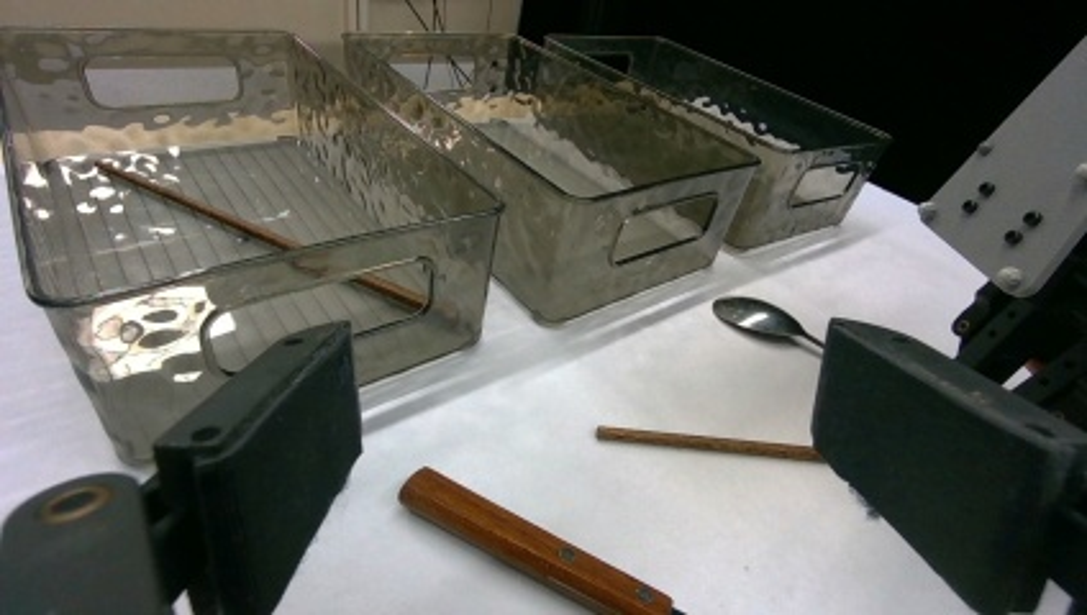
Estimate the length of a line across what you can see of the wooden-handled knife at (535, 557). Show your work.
True size ≈ 1.5 cm
Edge pixels: (527, 573), (549, 533)
Size in the image = √((549 - 527)² + (573 - 533)²) = 46 px
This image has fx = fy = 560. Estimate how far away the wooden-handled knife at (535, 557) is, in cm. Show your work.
Distance from the camera = focal length · true size / size in the image = 560 · 1.5 / 46 = 18.3 cm
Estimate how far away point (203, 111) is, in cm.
37.0
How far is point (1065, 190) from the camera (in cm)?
16.5
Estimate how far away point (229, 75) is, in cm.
36.7
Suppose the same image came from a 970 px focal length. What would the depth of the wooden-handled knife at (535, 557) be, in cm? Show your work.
Distance from the camera = focal length · true size / size in the image = 970 · 1.5 / 46 = 31.6 cm
